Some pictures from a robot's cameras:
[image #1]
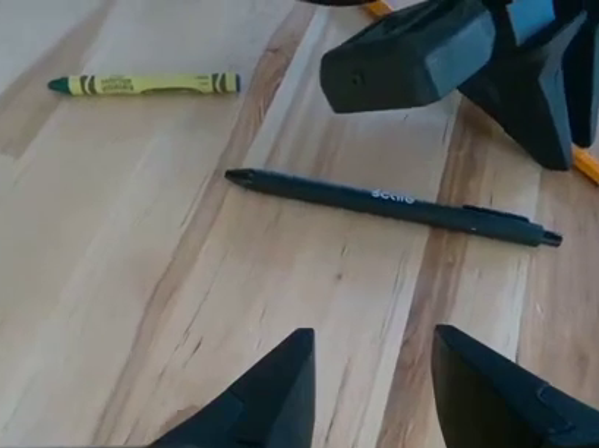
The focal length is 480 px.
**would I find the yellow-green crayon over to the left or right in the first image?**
left

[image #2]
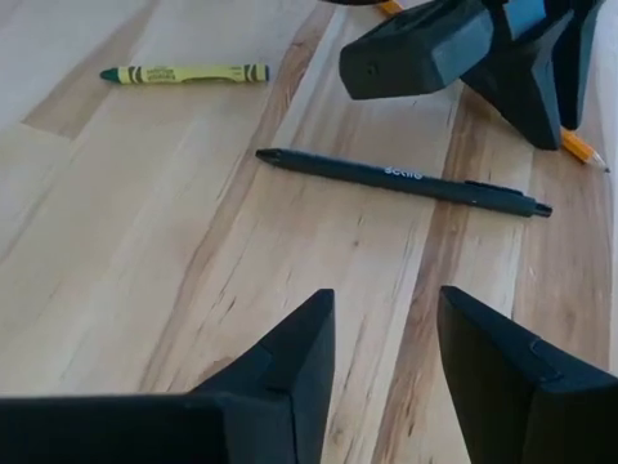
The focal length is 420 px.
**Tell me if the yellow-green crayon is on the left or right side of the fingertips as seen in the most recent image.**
left

